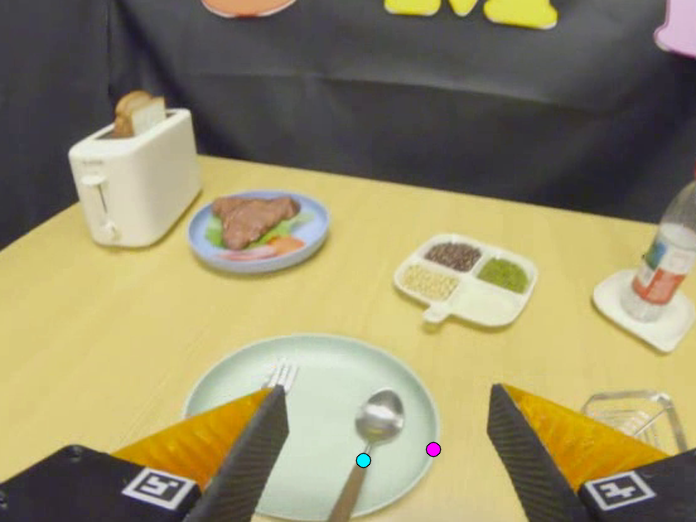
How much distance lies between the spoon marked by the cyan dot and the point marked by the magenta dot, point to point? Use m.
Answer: Estimated: 0.055 meters.
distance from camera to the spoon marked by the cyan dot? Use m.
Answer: Close to 0.281 meters.
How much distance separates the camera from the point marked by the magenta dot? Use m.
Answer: It's 0.267 meters away.
